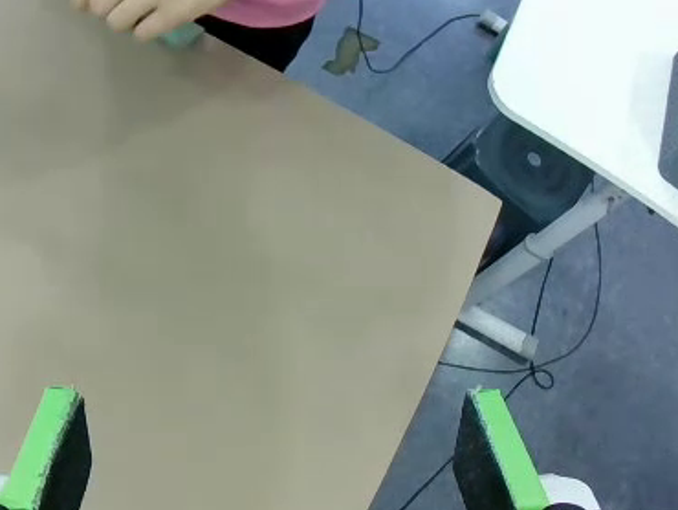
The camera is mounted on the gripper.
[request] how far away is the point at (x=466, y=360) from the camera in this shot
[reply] 1.68 m
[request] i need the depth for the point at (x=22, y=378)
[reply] 0.59 m
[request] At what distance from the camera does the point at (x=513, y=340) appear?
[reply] 1.69 m
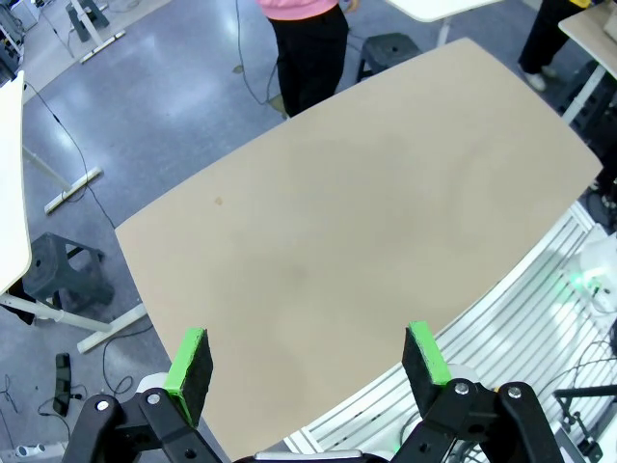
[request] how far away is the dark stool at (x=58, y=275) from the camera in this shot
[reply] 1.28 m
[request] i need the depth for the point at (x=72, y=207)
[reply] 1.86 m
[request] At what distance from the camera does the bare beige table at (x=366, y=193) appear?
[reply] 0.75 m
